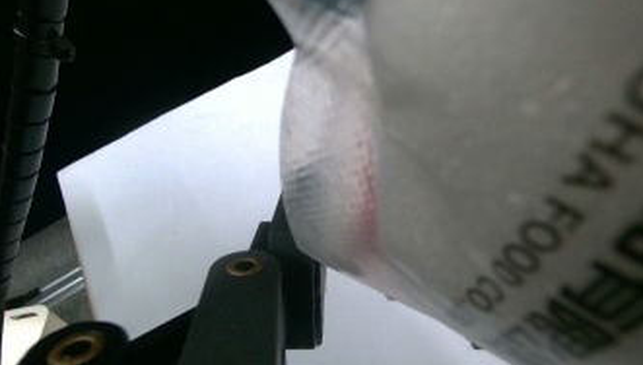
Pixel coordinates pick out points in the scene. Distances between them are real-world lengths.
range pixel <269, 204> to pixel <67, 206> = 18.0 centimeters
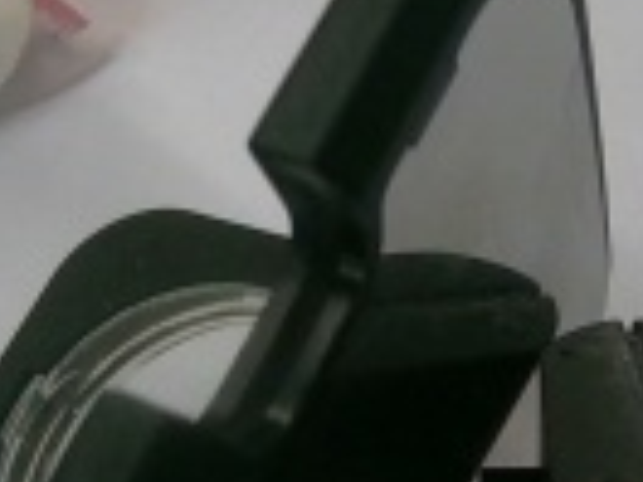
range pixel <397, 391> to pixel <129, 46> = 25.7 centimeters
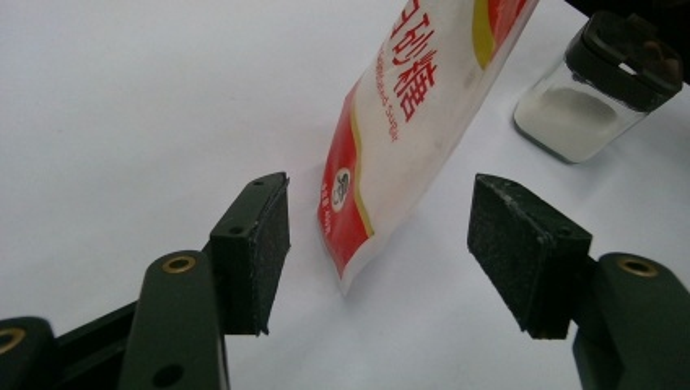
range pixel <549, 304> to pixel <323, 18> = 31.7 centimeters
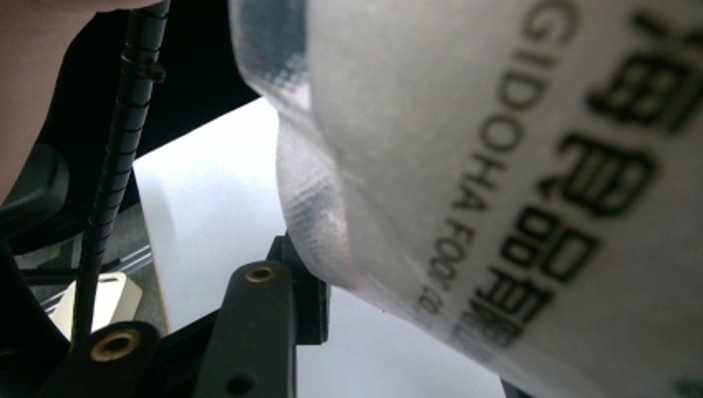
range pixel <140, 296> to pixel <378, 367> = 119.1 centimeters
